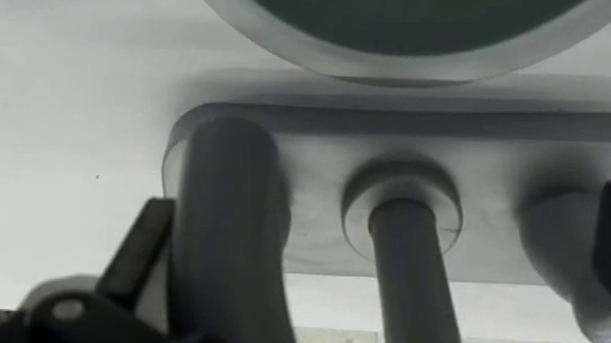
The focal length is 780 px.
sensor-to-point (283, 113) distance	24.8 centimeters
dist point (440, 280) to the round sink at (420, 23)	7.6 centimeters
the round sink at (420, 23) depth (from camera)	23.4 centimeters
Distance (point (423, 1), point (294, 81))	4.9 centimeters
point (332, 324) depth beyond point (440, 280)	8.3 centimeters
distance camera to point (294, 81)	25.3 centimeters
